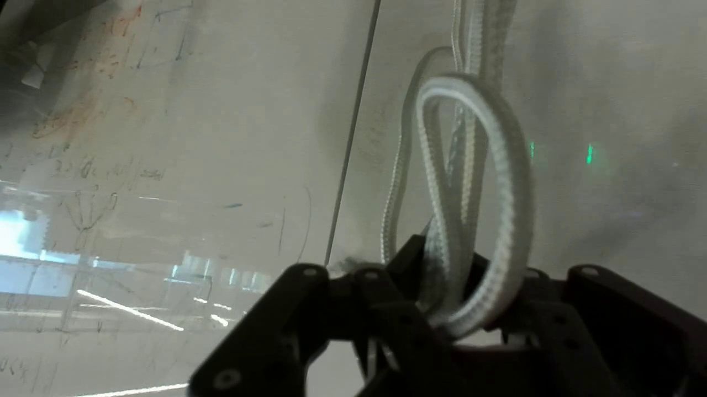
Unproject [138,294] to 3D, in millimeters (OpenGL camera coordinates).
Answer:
(-238, -103, -445)

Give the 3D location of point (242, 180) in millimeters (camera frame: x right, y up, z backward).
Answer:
(-113, 20, -402)

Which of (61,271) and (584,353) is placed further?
(61,271)

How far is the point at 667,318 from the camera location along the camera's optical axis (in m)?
0.10

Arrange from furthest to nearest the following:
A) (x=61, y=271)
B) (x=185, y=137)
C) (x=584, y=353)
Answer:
(x=61, y=271) → (x=185, y=137) → (x=584, y=353)

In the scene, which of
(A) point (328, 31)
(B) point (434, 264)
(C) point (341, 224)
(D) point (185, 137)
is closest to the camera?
(B) point (434, 264)

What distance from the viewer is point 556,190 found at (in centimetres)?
24.1

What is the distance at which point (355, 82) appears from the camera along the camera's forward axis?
356mm

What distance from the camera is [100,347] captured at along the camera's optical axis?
458mm

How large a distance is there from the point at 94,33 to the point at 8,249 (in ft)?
1.35

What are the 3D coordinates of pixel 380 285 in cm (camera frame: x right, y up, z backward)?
(0.7, -2.5, -12.0)

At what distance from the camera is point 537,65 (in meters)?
0.27

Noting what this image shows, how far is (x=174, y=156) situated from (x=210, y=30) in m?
0.17

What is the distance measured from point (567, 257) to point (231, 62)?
16.05 inches

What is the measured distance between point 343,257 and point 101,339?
0.34 meters

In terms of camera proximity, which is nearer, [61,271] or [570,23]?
[570,23]

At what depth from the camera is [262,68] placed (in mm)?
434

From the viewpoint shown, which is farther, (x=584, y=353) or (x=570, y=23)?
(x=570, y=23)

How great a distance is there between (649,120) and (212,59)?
1.485ft

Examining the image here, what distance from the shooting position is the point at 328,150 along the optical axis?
1.153 feet

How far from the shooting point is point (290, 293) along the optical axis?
113 mm

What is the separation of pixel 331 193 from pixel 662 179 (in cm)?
22.0

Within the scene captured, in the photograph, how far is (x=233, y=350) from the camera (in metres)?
0.09
